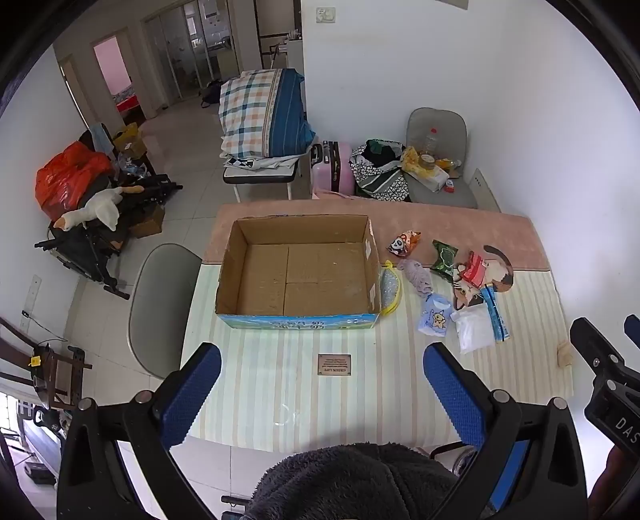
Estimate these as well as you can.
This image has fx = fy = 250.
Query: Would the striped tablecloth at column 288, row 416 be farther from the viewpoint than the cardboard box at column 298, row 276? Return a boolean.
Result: false
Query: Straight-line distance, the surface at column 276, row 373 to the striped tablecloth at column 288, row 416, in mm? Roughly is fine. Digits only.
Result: 104
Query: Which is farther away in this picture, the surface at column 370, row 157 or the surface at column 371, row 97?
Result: surface at column 370, row 157
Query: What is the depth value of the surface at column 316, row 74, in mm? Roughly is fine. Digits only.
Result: 955
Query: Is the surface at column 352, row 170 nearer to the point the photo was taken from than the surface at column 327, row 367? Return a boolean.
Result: false
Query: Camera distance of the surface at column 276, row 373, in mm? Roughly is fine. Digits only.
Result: 509
